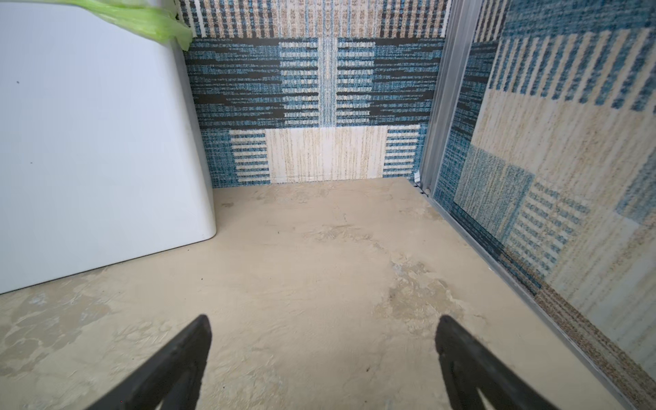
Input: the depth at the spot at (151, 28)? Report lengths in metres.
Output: 0.212 metres
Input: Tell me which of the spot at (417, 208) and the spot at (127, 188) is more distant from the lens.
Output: the spot at (417, 208)
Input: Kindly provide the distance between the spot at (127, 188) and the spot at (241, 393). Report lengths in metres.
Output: 0.237 metres
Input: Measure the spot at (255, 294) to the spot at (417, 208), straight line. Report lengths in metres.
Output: 0.298 metres
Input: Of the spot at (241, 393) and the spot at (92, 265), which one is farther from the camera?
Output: the spot at (92, 265)
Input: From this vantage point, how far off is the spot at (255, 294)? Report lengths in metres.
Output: 0.263 metres
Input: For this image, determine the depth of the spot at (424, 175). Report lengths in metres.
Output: 0.515 metres
